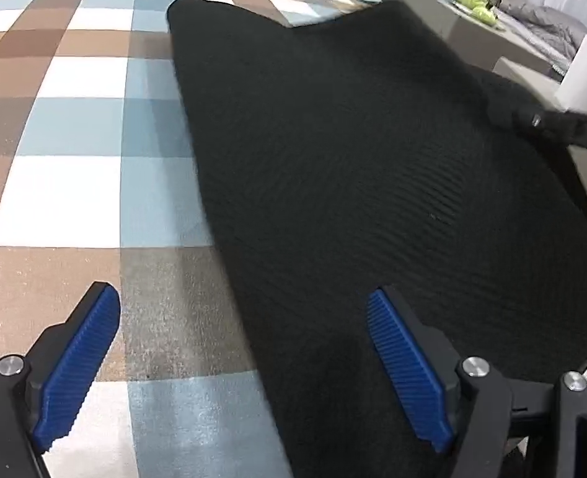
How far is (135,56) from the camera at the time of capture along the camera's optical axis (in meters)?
0.31

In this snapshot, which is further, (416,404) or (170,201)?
(170,201)

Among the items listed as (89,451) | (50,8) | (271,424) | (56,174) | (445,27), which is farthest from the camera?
(445,27)

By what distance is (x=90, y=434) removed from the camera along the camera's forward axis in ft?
0.41

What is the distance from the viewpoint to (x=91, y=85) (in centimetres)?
26.3

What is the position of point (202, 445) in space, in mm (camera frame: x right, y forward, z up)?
(-34, 141, -87)

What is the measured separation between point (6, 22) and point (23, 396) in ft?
1.48

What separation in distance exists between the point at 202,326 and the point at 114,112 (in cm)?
17.8

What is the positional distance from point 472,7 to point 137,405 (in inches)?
48.75

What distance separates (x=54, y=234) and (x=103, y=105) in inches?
5.02

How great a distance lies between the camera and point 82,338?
0.09 meters

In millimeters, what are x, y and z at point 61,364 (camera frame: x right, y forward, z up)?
(-53, 76, -32)

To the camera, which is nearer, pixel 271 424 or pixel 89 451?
pixel 89 451

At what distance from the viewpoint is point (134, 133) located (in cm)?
24.4

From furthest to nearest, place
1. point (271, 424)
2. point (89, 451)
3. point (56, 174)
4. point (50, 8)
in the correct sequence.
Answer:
point (50, 8), point (56, 174), point (271, 424), point (89, 451)

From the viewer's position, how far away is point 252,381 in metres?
0.17

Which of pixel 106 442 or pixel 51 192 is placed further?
pixel 51 192

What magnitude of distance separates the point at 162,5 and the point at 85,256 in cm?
39.8

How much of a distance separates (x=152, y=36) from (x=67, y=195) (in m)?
0.24

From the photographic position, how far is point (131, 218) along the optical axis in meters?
0.20

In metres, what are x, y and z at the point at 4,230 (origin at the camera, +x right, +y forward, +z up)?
(-0.155, 0.164, -0.001)

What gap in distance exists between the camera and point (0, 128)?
205 mm

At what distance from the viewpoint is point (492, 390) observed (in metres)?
0.07
